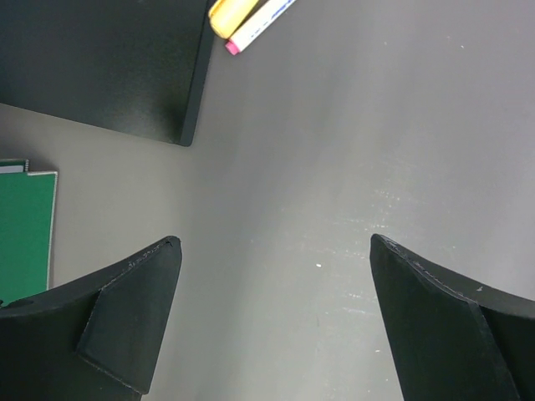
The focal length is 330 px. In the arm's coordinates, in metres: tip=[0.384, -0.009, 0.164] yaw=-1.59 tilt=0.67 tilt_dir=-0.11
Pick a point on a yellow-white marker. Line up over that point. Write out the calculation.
Yellow-white marker: at (233, 17)
Spot straight below the gripper: (264, 190)
Gap right in the picture: about -0.022 m
Gap up in the picture: about 0.135 m
Picture right, in the arm's axes = (cos(yaw), sin(yaw)) = (cos(-1.59), sin(-1.59)) = (-0.019, -1.000)
Picture up, in the arm's axes = (-sin(yaw), cos(yaw)) = (1.000, -0.019)
Move = gap right * picture right + gap up * picture up = -0.022 * (-0.019, -1.000) + 0.135 * (1.000, -0.019) = (0.135, 0.019) m
New position = tip + move = (0.384, -0.009) + (0.135, 0.019) = (0.519, 0.010) m
Length of the move = sqrt(0.135^2 + 0.019^2) = 0.136 m
Lined up already (within 0.02 m)? 0.136 >= 0.02, so no
